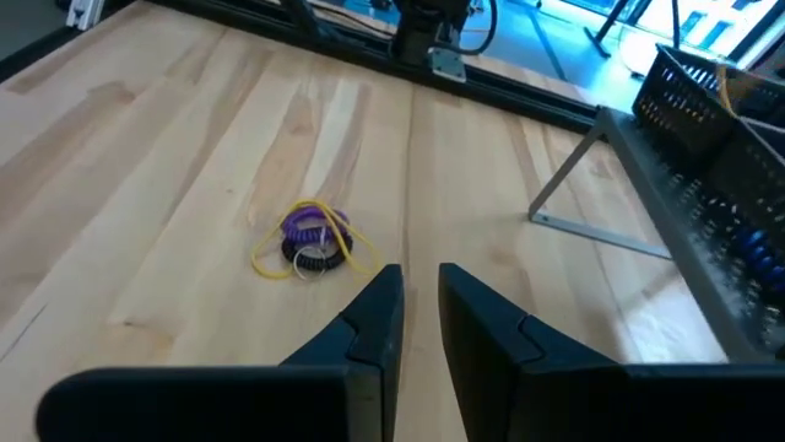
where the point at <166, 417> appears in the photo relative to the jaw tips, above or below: below
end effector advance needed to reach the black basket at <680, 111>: 197 millimetres
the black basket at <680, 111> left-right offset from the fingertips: right 196 millimetres
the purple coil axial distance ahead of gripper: 183 millimetres
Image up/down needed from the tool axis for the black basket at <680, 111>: up
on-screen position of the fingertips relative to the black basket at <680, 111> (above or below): below
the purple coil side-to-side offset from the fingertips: left 80 millimetres
